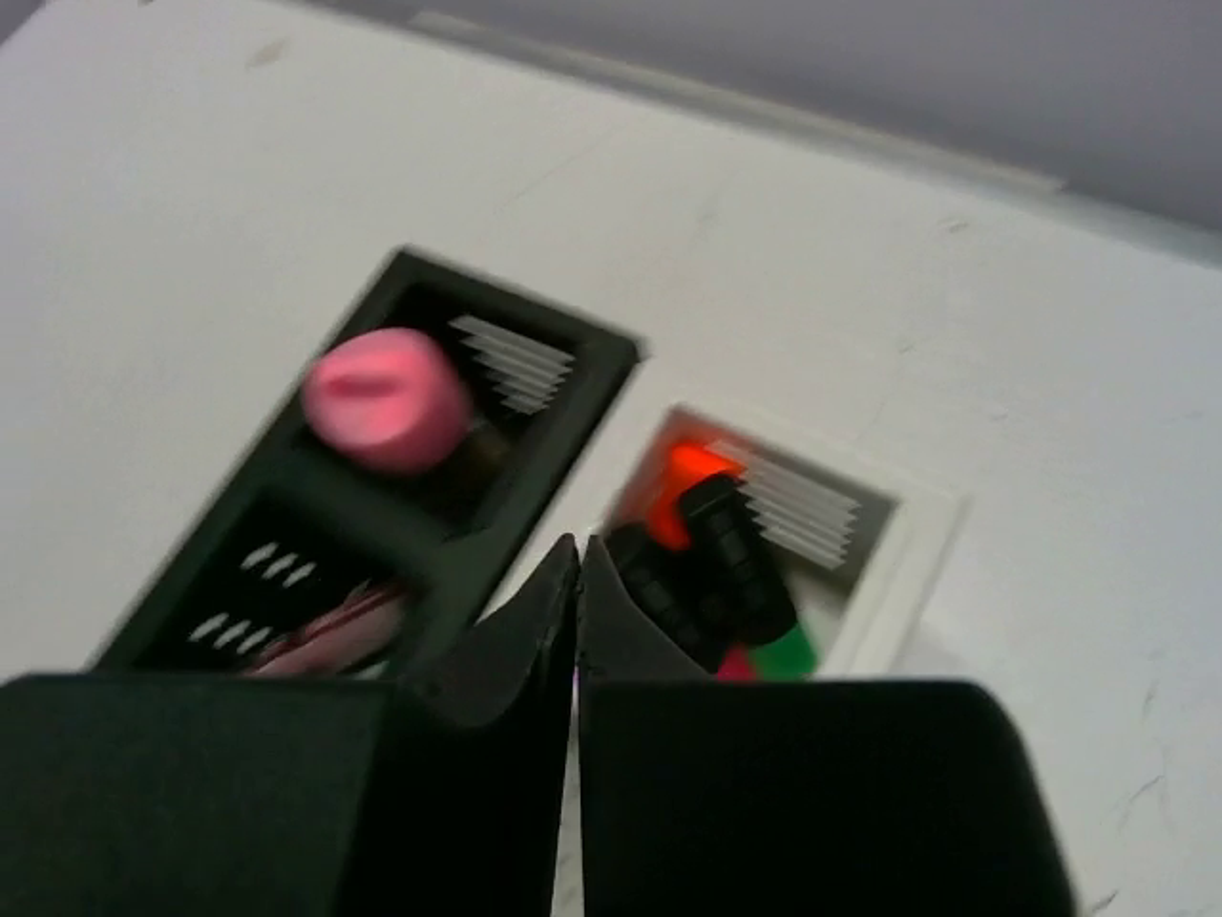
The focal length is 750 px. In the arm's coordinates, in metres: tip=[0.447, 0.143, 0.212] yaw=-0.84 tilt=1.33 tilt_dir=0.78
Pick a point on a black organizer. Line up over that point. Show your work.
Black organizer: at (545, 371)
Spot straight below the gripper: (681, 699)
Gap right in the picture ~ -0.038 m
Gap up in the picture ~ 0.106 m
Picture right, in the arm's axes = (cos(yaw), sin(yaw)) = (cos(-0.84), sin(-0.84)) = (0.667, -0.745)
Picture up, in the arm's axes = (-sin(yaw), cos(yaw)) = (0.745, 0.667)
Move = gap right * picture right + gap up * picture up = -0.038 * (0.667, -0.745) + 0.106 * (0.745, 0.667) = (0.054, 0.099) m
New position = tip + move = (0.447, 0.143) + (0.054, 0.099) = (0.501, 0.242) m
Length of the move = sqrt(0.054**2 + 0.099**2) = 0.113 m
Lined up before the move (within 0.02 m)? 0.113 >= 0.02, so no
